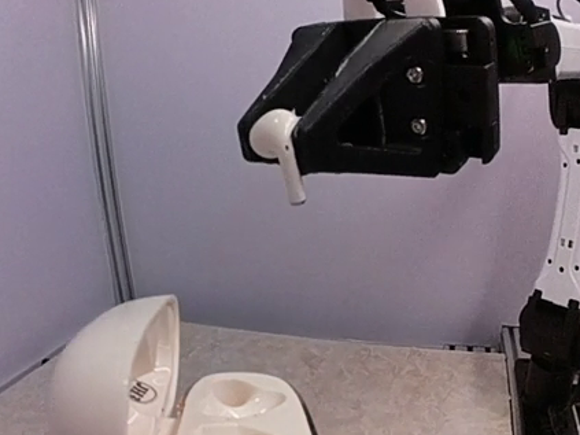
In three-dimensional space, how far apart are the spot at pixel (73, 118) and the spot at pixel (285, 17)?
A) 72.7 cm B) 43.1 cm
B
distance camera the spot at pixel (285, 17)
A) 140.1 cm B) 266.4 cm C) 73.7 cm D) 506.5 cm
C
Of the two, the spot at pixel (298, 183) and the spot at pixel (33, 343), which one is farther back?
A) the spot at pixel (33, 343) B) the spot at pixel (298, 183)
A
